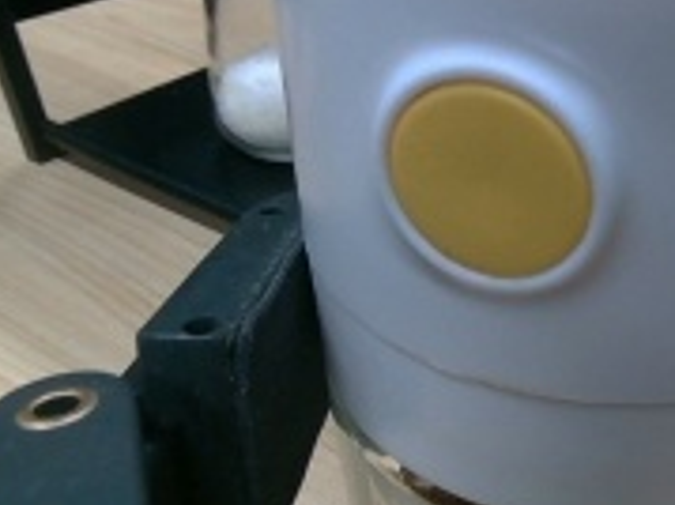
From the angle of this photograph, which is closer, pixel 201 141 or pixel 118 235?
pixel 118 235

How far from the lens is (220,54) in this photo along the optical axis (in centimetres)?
31.7

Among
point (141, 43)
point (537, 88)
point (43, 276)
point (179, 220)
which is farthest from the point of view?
point (141, 43)

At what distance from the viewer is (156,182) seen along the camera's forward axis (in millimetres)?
329

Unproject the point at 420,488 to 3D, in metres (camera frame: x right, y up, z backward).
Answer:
(0.007, -0.019, -0.066)

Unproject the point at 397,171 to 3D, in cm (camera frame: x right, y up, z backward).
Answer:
(0.4, 0.5, -4.8)

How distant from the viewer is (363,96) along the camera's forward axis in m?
0.05

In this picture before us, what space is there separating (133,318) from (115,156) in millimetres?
93

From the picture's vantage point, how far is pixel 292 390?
8.1cm

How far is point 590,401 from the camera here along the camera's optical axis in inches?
2.04

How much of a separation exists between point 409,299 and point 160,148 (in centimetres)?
30.9

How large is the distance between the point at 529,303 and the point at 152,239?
280 mm

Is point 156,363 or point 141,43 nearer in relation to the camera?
point 156,363

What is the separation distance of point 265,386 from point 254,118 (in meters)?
0.26

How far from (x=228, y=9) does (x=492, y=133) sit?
10.92 inches

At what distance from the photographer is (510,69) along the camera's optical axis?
0.133 ft

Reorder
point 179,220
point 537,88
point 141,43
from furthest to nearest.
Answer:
1. point 141,43
2. point 179,220
3. point 537,88

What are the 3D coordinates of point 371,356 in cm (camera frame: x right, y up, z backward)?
(0.3, -0.8, -6.3)

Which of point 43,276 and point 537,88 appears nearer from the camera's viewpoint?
point 537,88

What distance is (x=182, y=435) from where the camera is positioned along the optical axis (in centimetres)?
7.3

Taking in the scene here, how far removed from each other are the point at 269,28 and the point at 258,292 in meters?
0.24

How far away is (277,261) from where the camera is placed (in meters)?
0.08

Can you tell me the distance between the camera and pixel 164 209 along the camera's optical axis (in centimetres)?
33.6
